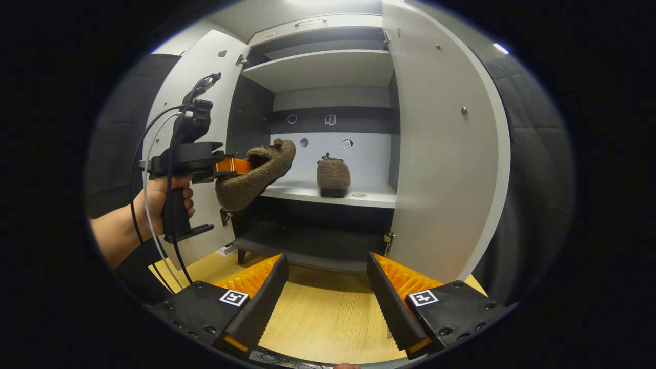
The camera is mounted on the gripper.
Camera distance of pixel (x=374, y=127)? about 22.0 in
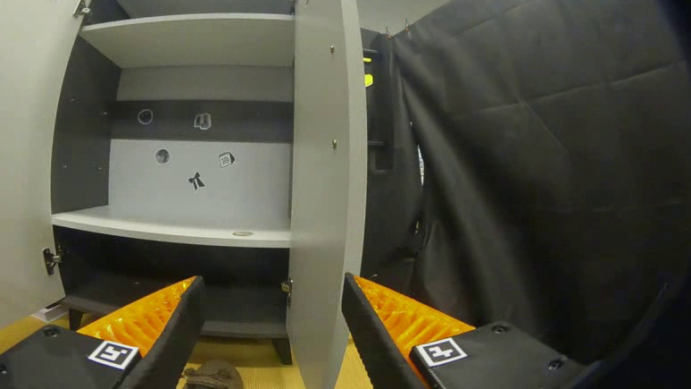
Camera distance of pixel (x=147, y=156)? about 23.4 in
